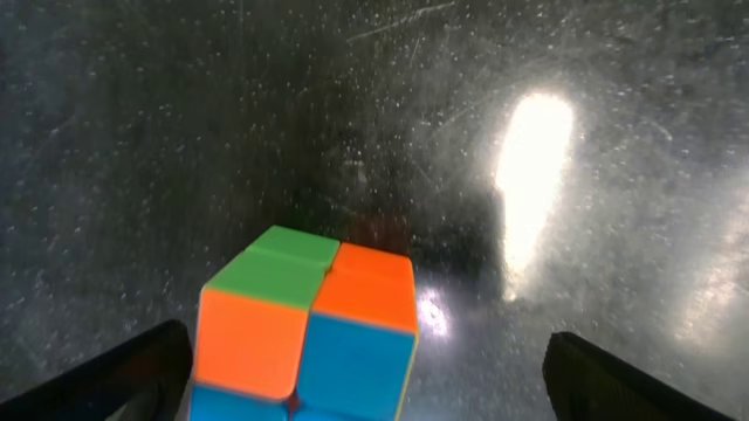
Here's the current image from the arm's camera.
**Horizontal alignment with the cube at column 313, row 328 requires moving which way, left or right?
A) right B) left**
B

